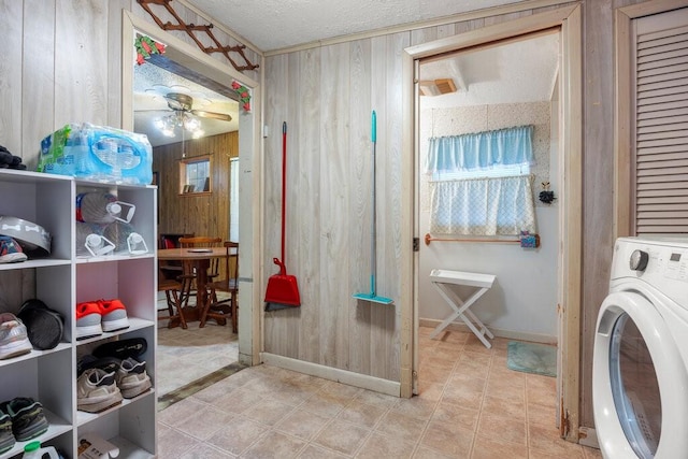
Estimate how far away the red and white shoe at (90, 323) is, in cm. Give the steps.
Edges: (89, 301), (89, 338)
Physical size across the view: about 14.3 cm
Apparent size = 338 - 301 = 37 px
Focal length: about 320 px
Depth = focal length * physical size / apparent size = 320 * 14.3 / 37 = 123.7 cm
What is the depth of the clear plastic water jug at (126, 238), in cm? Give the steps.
Edges: (105, 227), (150, 251)
Physical size across the view: about 23.4 cm
Apparent size = sqrt((150 - 105)^2 + (251 - 227)^2) = 51 px
Depth = focal length * physical size / apparent size = 320 * 23.4 / 51 = 146.8 cm
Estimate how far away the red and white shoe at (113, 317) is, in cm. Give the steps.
Edges: (110, 299), (116, 331)
Physical size across the view: about 13.4 cm
Apparent size = sqrt((116 - 110)^2 + (331 - 299)^2) = 33 px
Depth = focal length * physical size / apparent size = 320 * 13.4 / 33 = 129.9 cm
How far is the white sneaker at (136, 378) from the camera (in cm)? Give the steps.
Edges: (130, 357), (130, 399)
Physical size across the view: about 17.7 cm
Apparent size = 399 - 357 = 42 px
Depth = focal length * physical size / apparent size = 320 * 17.7 / 42 = 134.9 cm
